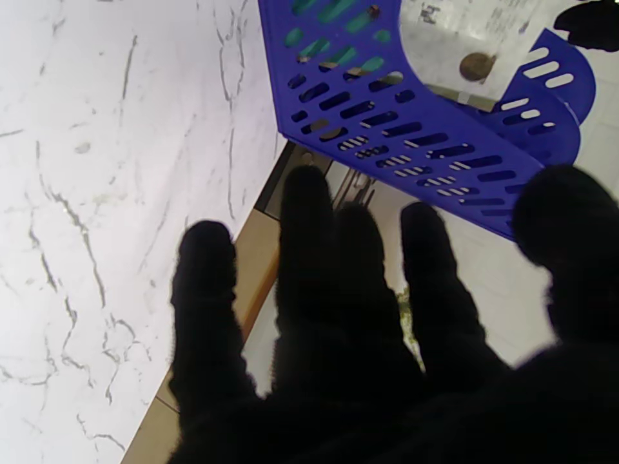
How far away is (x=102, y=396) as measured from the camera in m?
0.402

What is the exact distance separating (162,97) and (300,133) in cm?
17.0

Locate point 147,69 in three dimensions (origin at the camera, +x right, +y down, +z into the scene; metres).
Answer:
(-0.113, -0.114, 0.254)

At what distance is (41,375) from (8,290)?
104mm

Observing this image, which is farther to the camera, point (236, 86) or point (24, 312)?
point (236, 86)

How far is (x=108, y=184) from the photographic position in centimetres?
26.9

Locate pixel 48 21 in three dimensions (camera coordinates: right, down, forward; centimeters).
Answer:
(-13.1, -10.6, 18.3)

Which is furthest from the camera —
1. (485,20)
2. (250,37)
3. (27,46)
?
(250,37)

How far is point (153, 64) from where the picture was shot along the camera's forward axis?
256 millimetres

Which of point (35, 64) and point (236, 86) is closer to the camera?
point (35, 64)

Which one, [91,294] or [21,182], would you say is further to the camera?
[91,294]

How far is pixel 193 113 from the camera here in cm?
32.0

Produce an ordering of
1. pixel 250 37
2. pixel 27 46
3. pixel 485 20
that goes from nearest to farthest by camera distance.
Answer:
1. pixel 27 46
2. pixel 485 20
3. pixel 250 37

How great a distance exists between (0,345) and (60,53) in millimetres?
195

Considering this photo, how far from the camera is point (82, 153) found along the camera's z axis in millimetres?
237

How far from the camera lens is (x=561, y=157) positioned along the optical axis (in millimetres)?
317

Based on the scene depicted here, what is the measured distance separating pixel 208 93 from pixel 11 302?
0.219 meters

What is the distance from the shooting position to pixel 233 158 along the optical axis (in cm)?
42.3

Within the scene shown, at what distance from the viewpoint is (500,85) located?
0.918ft

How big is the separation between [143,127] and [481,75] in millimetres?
272

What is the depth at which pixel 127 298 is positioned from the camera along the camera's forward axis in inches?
14.28

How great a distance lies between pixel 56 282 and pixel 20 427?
14.0 cm

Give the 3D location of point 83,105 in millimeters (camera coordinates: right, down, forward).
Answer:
(-138, -78, 223)
